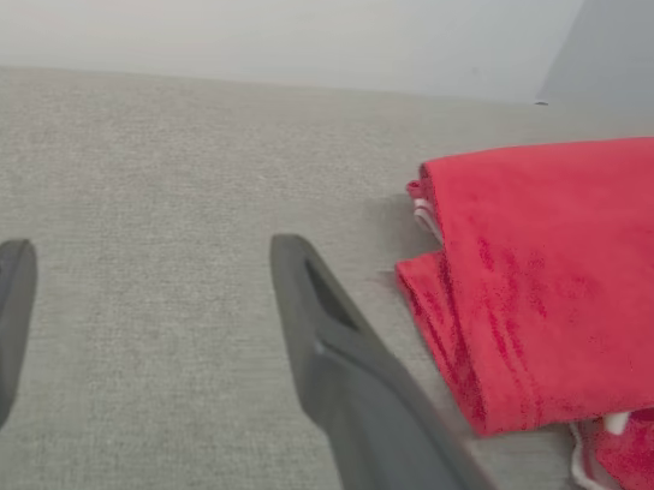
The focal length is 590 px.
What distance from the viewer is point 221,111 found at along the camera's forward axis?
1.338 feet

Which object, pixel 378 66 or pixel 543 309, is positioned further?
pixel 378 66

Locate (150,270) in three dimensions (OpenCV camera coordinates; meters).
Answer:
(-0.080, 0.013, 0.269)

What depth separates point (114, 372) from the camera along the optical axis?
0.229 m

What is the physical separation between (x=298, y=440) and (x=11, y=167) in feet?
0.688

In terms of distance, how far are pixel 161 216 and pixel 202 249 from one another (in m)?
0.031

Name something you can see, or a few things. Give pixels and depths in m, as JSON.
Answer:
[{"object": "garment", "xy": [632, 304], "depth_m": 0.276}]

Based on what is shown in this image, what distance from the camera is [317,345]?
89 millimetres

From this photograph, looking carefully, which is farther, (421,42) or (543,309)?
(421,42)

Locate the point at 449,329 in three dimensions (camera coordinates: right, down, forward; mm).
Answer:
(49, 34, 281)

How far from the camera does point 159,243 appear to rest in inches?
11.20

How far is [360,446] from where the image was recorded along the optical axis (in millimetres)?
80

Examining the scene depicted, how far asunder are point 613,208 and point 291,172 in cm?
15.7

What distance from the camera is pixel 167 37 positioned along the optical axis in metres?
0.633

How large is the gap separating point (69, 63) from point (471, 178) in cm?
49.7

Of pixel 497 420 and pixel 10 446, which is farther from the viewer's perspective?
pixel 497 420

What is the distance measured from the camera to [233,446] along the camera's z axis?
227 millimetres

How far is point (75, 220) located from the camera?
282 millimetres
